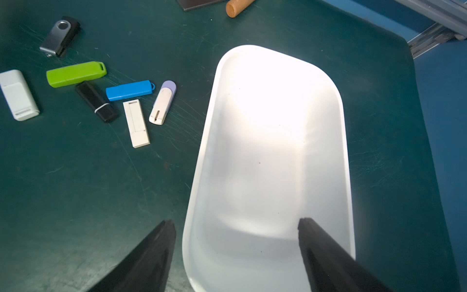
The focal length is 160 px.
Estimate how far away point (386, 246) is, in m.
0.251
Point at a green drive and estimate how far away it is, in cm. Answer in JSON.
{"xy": [75, 73], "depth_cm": 20.6}
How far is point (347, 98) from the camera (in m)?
0.323
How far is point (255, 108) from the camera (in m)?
0.262
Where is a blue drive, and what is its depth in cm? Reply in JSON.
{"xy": [129, 90], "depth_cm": 21.8}
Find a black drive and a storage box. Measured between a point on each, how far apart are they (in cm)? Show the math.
Black drive: at (97, 101), depth ≈ 20.4 cm
Storage box: at (265, 164), depth ≈ 23.9 cm
Gap across the image ≈ 23.1 cm
Depth gap = 23.9 - 20.4 = 3.5 cm
Distance = √(gap across the image² + depth gap²) = √(23.1² + 3.5²) = 23.4 cm
